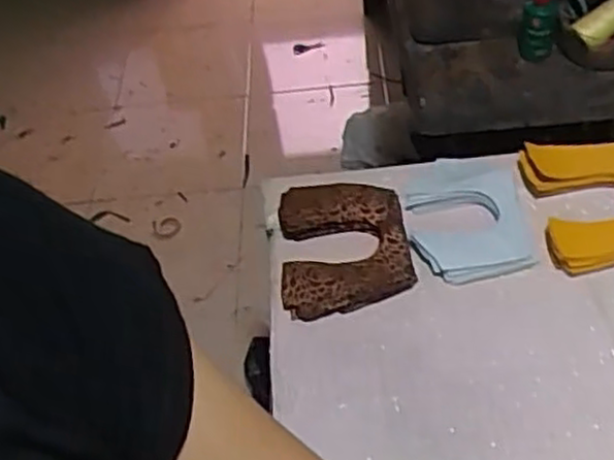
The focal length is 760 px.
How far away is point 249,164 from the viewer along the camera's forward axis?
2154mm

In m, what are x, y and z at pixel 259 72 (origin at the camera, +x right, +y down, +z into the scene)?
(-0.158, -0.527, 2.559)

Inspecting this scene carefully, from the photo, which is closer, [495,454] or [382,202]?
[495,454]

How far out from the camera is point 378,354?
72.4 centimetres

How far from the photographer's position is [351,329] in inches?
29.62

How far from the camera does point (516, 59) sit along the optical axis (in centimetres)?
103.9

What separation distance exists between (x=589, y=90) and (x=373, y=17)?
5.711ft

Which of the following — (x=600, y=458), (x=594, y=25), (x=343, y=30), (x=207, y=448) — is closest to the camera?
(x=207, y=448)

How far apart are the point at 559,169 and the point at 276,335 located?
35.7 centimetres

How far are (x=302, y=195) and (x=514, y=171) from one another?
0.782 feet

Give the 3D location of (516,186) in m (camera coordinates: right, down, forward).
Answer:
(0.229, -0.048, 0.825)

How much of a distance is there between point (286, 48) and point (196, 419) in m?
2.459

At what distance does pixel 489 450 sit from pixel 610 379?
13.4 cm

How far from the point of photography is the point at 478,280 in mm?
764

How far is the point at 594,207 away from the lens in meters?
0.798

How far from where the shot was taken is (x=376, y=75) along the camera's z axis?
2403mm

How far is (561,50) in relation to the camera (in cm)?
101.2

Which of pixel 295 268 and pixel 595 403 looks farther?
pixel 295 268

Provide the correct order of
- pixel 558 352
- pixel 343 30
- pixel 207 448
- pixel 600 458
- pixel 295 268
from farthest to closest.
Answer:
pixel 343 30 → pixel 295 268 → pixel 558 352 → pixel 600 458 → pixel 207 448

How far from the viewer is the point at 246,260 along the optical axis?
198.1 cm

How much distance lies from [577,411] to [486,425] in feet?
0.260

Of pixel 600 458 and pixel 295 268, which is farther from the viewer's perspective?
pixel 295 268

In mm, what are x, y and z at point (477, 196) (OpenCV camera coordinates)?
(185, -36, 821)
